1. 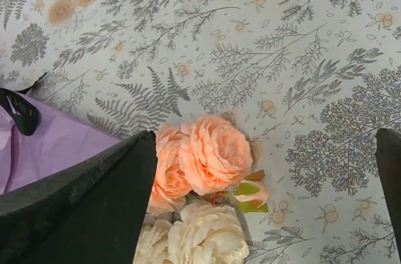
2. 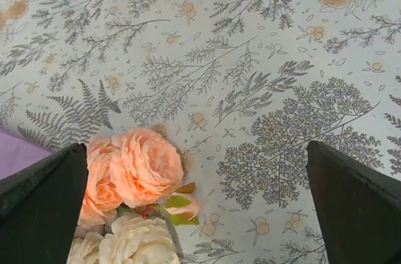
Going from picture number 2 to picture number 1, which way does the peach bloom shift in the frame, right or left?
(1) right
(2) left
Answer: 1
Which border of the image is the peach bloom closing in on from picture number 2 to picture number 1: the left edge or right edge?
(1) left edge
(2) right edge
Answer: 2
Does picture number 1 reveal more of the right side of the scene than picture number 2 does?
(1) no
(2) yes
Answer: 1
